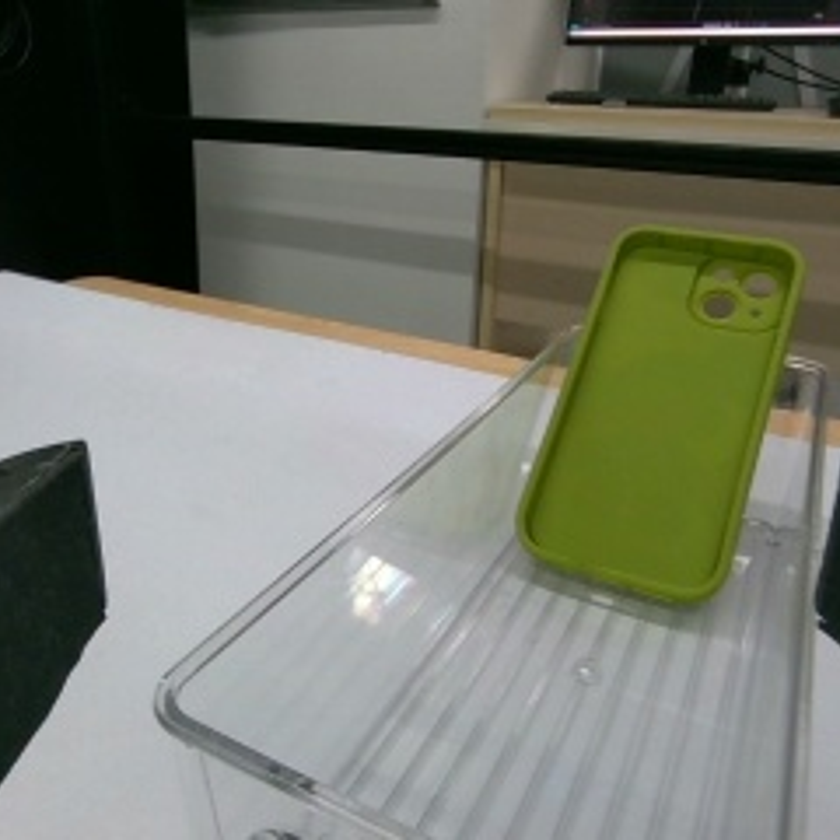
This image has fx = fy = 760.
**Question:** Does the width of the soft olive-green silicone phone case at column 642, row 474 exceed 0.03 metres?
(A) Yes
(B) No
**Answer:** (A) Yes

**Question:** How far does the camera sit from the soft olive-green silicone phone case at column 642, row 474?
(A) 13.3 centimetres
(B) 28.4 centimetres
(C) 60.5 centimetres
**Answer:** (B) 28.4 centimetres

